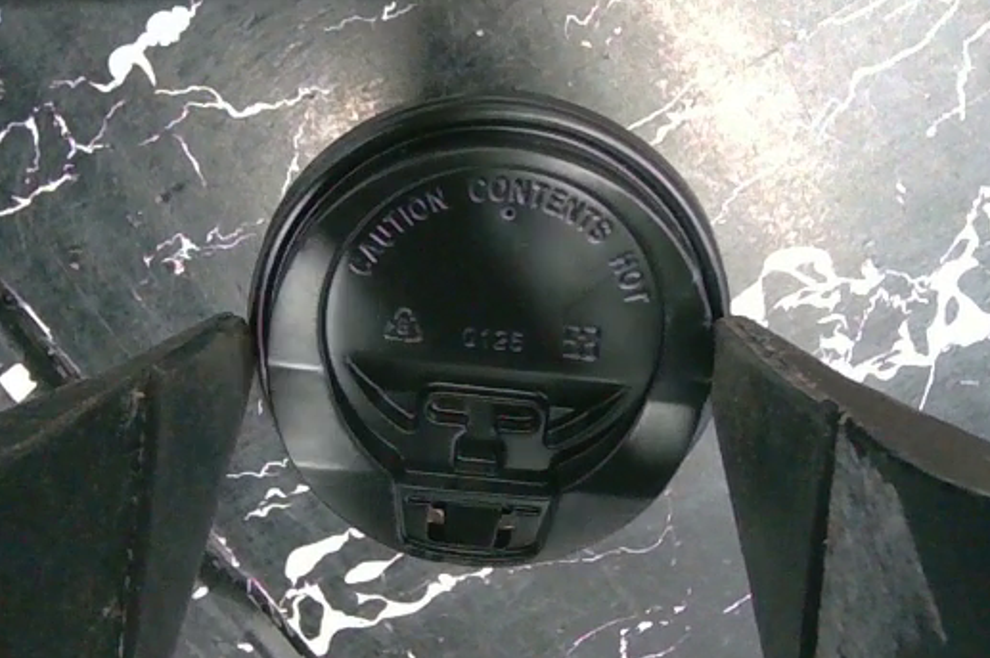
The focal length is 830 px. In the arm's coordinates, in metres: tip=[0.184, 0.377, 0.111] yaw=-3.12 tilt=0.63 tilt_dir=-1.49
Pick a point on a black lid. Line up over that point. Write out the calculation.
Black lid: pixel (491, 282)
Where the gripper would land: (474, 332)
Error right in the picture ≈ 0.003 m
Error up in the picture ≈ 0.011 m
Picture right, in the arm's axes = (cos(yaw), sin(yaw)) = (cos(-3.12), sin(-3.12)) = (-1.000, -0.022)
Picture up, in the arm's axes = (-sin(yaw), cos(yaw)) = (0.022, -1.000)
Move = error right × picture right + error up × picture up = 0.003 × (-1.000, -0.022) + 0.011 × (0.022, -1.000) = (-0.003, -0.011) m
Target = tip + move = (0.184, 0.377) + (-0.003, -0.011) = (0.181, 0.366) m
Distance to move = √((-0.003)² + (-0.011)²) = 0.011 m
Lined up to begin with (within 0.02 m)? 0.011 < 0.02, so yes
